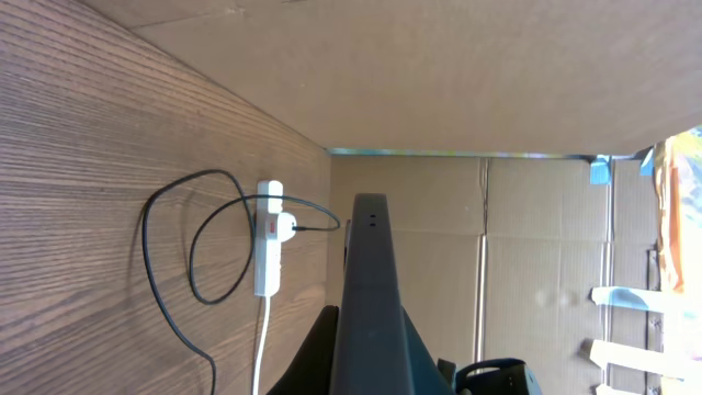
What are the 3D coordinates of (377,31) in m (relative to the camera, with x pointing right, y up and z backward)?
(0.027, 0.172, -0.366)

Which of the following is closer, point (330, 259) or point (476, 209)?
point (476, 209)

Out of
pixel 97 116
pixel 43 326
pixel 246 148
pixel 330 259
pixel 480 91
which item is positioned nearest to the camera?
pixel 43 326

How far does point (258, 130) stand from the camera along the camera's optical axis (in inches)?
24.93

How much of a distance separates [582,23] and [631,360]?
90.5cm

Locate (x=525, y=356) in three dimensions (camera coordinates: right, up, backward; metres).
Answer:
(0.455, -0.412, -0.924)

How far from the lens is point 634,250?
2.861 feet

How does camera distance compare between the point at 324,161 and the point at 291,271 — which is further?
the point at 324,161

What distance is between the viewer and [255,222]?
2.055 feet

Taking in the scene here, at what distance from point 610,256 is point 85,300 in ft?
3.463

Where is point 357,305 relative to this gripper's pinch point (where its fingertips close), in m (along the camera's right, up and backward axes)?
(0.002, 0.010, 0.015)

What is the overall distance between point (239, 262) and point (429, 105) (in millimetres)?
404

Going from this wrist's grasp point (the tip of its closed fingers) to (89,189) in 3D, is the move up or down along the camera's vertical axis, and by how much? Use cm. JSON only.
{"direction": "up", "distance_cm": 4.2}

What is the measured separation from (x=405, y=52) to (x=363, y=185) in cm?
65.8

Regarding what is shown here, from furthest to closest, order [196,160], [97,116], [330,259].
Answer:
[330,259]
[196,160]
[97,116]

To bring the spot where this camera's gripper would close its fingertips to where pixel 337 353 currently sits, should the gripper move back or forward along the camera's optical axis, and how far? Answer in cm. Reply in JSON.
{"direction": "back", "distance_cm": 2.8}

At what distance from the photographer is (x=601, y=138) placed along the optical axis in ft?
2.411

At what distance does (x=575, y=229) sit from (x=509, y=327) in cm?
30.5

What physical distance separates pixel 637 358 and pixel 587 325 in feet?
0.422

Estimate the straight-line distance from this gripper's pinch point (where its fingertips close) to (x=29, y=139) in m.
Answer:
0.318

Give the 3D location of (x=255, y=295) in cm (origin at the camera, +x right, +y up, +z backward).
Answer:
(-17.3, -17.4, -63.5)

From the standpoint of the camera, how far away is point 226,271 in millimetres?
547

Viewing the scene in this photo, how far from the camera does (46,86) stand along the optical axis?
0.286 m

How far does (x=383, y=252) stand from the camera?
10.0cm

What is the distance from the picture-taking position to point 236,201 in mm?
575

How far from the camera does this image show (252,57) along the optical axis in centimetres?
42.7

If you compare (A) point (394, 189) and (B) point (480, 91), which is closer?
(B) point (480, 91)
